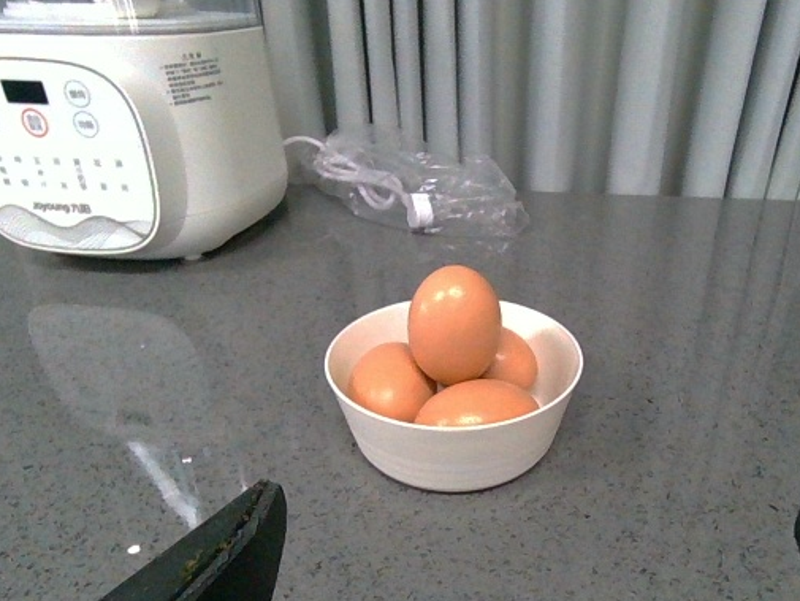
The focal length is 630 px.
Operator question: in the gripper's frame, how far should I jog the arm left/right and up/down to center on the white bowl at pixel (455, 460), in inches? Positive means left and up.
0.7, -3.8
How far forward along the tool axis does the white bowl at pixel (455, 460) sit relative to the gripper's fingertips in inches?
5.1
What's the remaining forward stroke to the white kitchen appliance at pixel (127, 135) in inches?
14.4
